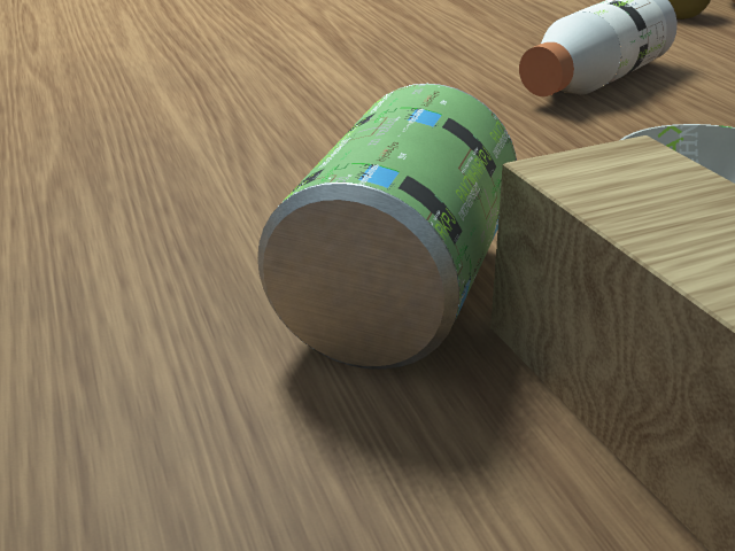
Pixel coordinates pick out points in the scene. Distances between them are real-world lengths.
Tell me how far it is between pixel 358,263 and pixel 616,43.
32.2 cm

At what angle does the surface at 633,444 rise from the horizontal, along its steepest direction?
90 deg

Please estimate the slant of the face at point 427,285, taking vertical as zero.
0 deg

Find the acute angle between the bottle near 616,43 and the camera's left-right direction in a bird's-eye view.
48 deg

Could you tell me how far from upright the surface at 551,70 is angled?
0 deg

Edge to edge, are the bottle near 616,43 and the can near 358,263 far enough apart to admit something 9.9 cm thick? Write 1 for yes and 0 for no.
1

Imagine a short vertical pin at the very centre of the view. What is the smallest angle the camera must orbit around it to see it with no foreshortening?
31 deg

